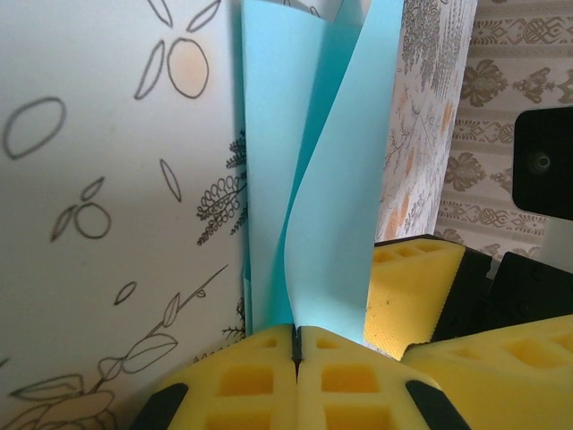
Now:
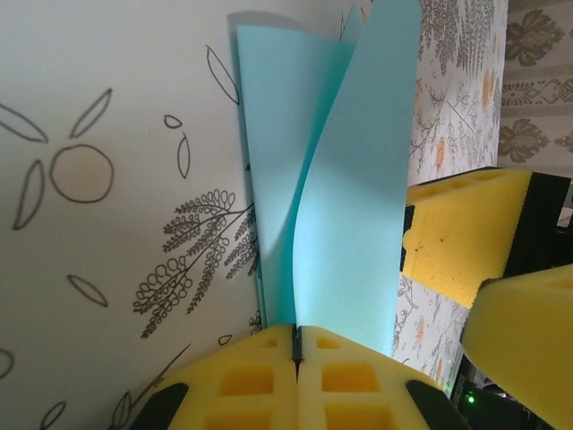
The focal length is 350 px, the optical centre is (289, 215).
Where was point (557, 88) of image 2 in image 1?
[497, 130]
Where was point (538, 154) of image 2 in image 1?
[476, 185]
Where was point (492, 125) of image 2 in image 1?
[444, 152]
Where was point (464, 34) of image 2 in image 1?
[439, 61]
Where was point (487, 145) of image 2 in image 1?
[439, 169]
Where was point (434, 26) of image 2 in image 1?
[423, 45]
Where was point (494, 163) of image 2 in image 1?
[441, 187]
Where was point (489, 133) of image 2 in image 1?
[441, 158]
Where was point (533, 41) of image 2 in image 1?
[483, 86]
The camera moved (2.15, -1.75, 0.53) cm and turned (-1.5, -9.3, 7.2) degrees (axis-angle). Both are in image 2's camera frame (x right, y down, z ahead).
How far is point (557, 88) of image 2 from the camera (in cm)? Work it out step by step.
In image 1: (497, 130)
Lens distortion: small
Without the rotation = (497, 130) rotated by (1.5, 9.3, -7.2) degrees = (570, 77)
Shift in x = 570 − 557 = 13 px
Pixels from centre = 570 − 289 = 281 px
Depth = (focal length × move right − pixels from centre × move ahead) / shift = (350 × 2.15 − 281 × 0.53) / 13 = (752.5 − 148.93) / 13 = 603.57 / 13 = 46.4 cm
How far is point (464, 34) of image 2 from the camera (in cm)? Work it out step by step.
In image 1: (439, 61)
Lens distortion: small
Without the rotation = (439, 61) rotated by (1.5, 9.3, -7.2) degrees = (490, 13)
Shift in x = 490 − 464 = 26 px
Pixels from centre = 490 − 289 = 201 px
Depth = (focal length × move right − pixels from centre × move ahead) / shift = (350 × 2.15 − 201 × 0.53) / 26 = (752.5 − 106.53) / 26 = 645.97 / 26 = 24.8 cm
